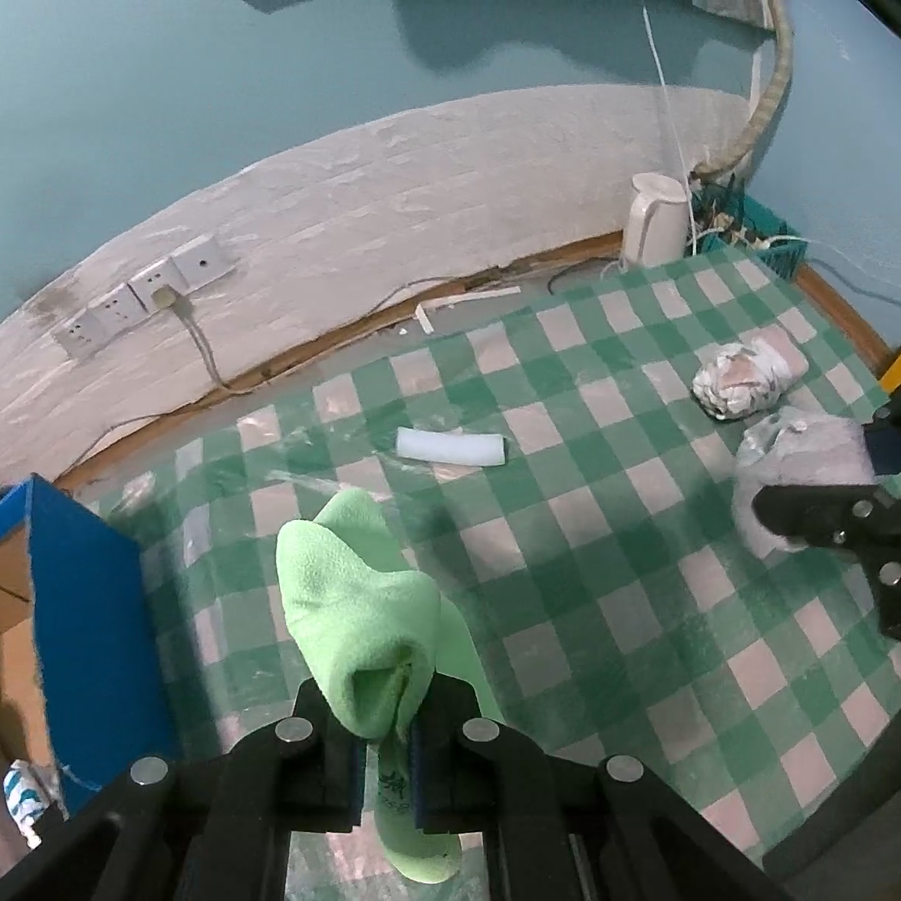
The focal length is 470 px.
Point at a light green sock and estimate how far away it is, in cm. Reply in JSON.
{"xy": [361, 606], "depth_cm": 10.4}
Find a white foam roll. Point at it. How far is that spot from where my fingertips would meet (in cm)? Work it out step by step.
Where the fingertips would meet: at (379, 638), depth ≈ 13.1 cm
White foam roll: at (451, 446), depth ≈ 29.1 cm
Forward = object depth − fingertip depth = 29.1 − 13.1 = 16.0 cm
Right of the fingertips ≈ 4.5 cm
Down from the fingertips ≈ -7.8 cm
Distance = √(forward² + right² + down²) = √(16.0² + 4.5² + (-7.8)²) = 18.4 cm
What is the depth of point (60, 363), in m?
0.691
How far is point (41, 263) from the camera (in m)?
0.527
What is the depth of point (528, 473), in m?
0.289
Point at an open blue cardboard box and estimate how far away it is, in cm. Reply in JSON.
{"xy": [77, 613], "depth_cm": 22.0}
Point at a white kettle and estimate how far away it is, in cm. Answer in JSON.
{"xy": [656, 218], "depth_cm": 61.0}
